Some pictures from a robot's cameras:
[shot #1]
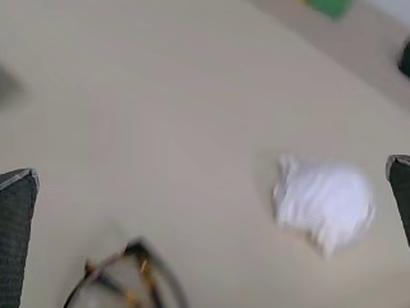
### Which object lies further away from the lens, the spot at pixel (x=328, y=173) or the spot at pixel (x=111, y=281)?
The more distant is the spot at pixel (x=328, y=173).

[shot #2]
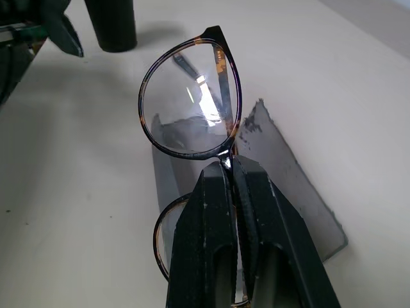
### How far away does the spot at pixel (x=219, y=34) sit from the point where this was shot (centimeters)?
The camera is 11.2cm from the spot at pixel (x=219, y=34).

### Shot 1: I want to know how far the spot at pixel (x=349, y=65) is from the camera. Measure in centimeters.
48.3cm.

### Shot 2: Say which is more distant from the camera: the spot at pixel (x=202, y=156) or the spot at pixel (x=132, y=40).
My answer is the spot at pixel (x=132, y=40).

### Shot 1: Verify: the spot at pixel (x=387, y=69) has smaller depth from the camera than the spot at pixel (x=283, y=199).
No.

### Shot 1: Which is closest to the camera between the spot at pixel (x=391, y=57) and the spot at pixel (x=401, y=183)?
That's the spot at pixel (x=401, y=183).

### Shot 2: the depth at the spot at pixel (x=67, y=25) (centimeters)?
19.3cm from the camera.

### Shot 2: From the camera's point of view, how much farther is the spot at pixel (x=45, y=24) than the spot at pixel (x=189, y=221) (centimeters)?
About 13.1cm.

